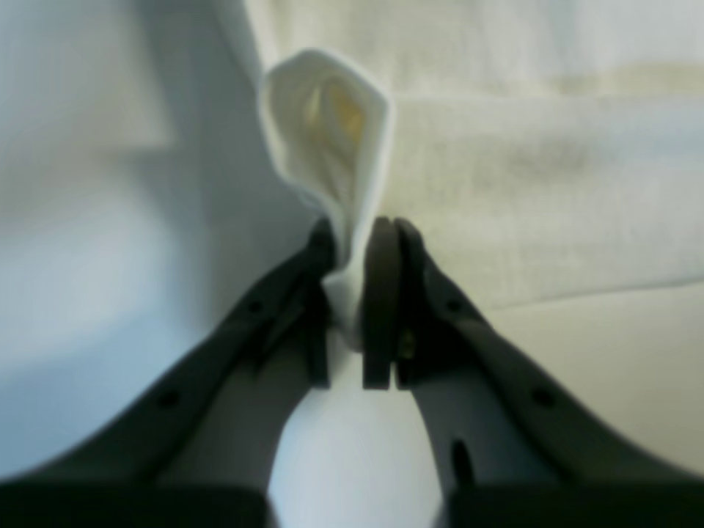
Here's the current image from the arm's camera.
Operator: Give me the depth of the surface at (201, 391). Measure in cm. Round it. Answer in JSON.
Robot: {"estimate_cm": 6}
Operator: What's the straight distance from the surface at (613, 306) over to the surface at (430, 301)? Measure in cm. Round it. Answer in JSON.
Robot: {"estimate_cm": 9}
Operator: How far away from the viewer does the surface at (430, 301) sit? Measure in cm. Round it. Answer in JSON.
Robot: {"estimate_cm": 9}
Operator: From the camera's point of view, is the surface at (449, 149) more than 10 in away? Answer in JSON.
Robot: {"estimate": false}
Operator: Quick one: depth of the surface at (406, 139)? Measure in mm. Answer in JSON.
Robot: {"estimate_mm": 122}
